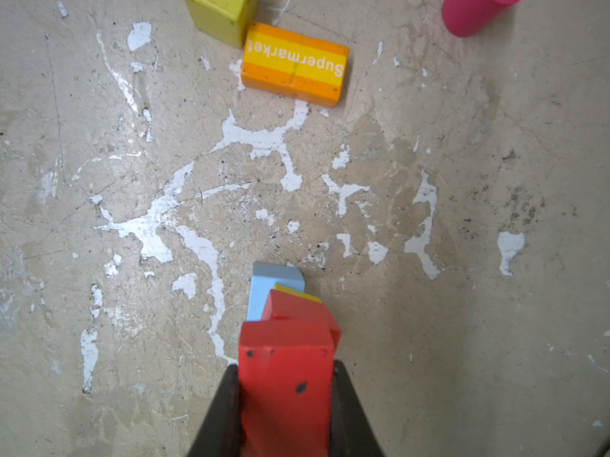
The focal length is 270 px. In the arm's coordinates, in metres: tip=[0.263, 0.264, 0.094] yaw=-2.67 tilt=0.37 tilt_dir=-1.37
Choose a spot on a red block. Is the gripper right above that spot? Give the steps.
Red block: at (284, 404)
Spot straight below the gripper: (275, 381)
Gap right in the picture ~ 0.002 m
Gap up in the picture ~ -0.002 m
Picture right, in the arm's axes = (cos(yaw), sin(yaw)) = (cos(-2.67), sin(-2.67)) = (-0.891, -0.454)
Picture up, in the arm's axes = (-sin(yaw), cos(yaw)) = (0.454, -0.891)
Move = gap right * picture right + gap up * picture up = 0.002 * (-0.891, -0.454) + (-0.002) * (0.454, -0.891) = (-0.003, 0.001) m
Target = tip + move = (0.263, 0.264) + (-0.003, 0.001) = (0.260, 0.265) m
Length of the move = sqrt((-0.003)**2 + 0.001**2) = 0.003 m
Lined up (within 0.02 m)? 0.003 < 0.02, so yes
